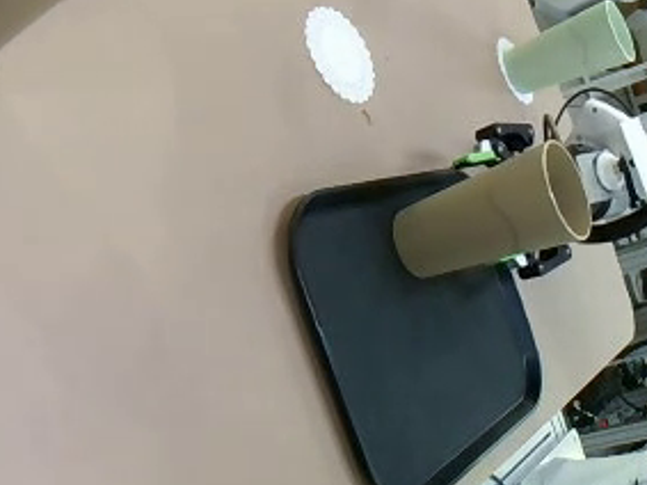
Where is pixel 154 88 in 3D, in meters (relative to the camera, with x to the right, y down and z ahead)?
(-0.118, -0.108, 0.563)

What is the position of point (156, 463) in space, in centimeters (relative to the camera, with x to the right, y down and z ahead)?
(-10.1, 12.6, 47.0)

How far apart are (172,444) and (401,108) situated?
45.0cm

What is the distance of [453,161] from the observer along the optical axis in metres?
0.868

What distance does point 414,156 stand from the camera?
0.807 meters

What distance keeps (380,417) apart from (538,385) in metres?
0.271

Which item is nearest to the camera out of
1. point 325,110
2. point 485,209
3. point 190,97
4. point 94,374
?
point 94,374

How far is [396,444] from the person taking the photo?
25.35 inches

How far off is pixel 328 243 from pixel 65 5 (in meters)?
0.274

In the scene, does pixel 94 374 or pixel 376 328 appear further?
pixel 376 328

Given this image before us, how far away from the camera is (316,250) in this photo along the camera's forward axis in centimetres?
64.5

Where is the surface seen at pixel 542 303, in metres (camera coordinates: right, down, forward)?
(0.256, 0.069, 0.944)

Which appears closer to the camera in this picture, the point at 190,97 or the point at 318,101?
the point at 190,97

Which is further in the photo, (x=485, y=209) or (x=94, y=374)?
(x=485, y=209)

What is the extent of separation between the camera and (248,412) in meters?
0.539

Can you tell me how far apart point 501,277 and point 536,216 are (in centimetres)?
23.7

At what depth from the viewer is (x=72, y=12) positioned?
0.523m

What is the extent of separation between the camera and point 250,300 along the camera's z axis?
573 mm

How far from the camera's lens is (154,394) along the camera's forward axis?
0.484m

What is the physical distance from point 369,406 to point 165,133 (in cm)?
25.7

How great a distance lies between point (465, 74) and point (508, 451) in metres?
0.448

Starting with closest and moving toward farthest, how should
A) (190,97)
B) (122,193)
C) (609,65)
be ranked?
(122,193) < (190,97) < (609,65)

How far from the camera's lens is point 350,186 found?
68.4 cm
